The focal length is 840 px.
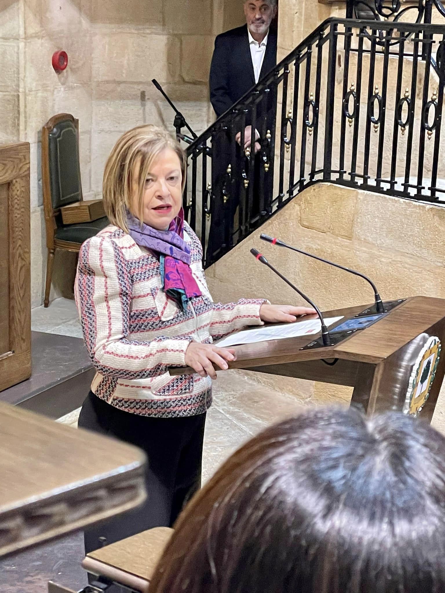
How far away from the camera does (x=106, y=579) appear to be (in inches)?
56.1

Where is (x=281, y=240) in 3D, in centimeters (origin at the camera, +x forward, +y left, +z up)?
(438, -31, 29)

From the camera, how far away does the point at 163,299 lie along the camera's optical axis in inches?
83.8

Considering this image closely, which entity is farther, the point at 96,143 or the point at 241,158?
the point at 96,143

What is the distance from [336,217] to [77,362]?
1.49 metres

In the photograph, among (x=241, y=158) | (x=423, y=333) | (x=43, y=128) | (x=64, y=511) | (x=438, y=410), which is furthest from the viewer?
(x=43, y=128)

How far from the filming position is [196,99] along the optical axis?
652 centimetres

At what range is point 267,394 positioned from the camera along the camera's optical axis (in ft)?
15.1

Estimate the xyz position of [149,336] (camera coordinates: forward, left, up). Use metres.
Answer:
(2.12, 0.19, -0.10)

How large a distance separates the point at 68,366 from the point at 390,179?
1.81 m

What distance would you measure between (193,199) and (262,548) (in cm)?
447

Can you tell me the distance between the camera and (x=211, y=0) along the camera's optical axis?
21.0 ft

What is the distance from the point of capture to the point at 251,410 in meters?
4.38

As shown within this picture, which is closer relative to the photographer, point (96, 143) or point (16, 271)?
point (16, 271)

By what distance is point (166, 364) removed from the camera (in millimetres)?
2012

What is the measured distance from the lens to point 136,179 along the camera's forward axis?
2123 mm

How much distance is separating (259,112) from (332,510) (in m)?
4.59

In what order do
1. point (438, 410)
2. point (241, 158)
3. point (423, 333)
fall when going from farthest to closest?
1. point (241, 158)
2. point (438, 410)
3. point (423, 333)

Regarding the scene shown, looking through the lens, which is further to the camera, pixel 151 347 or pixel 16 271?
pixel 16 271

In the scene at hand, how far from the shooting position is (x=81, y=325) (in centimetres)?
211

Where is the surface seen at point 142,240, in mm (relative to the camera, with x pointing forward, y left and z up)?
(2119, 203, 142)

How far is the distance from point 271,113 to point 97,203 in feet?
6.14

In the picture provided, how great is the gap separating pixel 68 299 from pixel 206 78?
2.03 m
